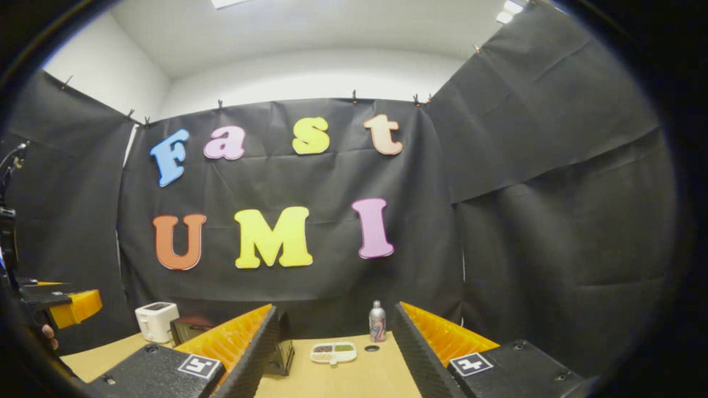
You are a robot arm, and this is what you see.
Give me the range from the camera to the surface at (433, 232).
It's 1.043 m away.
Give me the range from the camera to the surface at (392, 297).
It's 0.950 m away.
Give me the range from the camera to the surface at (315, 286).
It's 0.926 m away.
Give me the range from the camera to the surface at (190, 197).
It's 0.929 m away.
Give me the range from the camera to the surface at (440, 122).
It's 1.164 m away.
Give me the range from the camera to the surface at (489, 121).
It's 0.809 m away.
